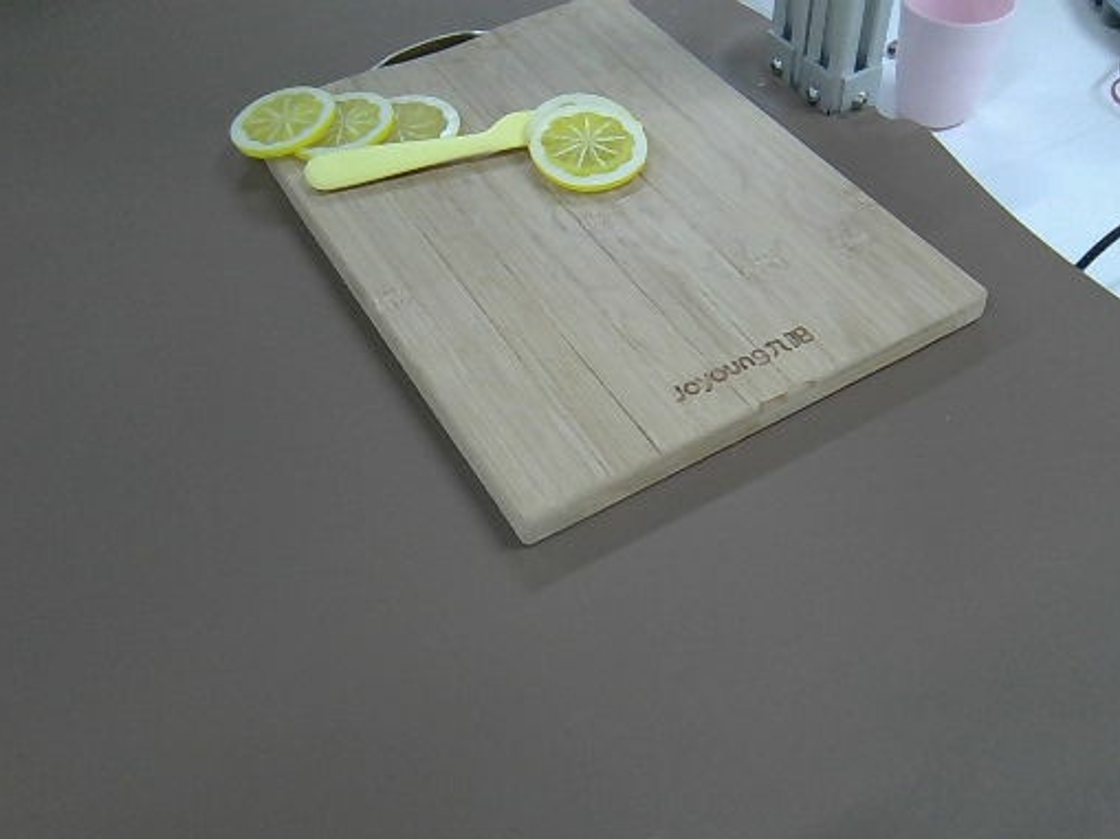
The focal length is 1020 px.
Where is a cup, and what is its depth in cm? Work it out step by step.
Pixel: (951, 38)
Edges: (896, 64), (993, 64)
Apparent span = 993 - 896 = 97 px
Real span ≈ 6.5 cm
Distance from the camera = focal length * real span / apparent span = 1020 * 6.5 / 97 = 68.4 cm
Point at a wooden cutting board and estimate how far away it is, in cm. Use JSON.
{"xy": [595, 340], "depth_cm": 44.5}
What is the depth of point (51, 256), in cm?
51.8
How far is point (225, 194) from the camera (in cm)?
54.3
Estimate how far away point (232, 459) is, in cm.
43.5
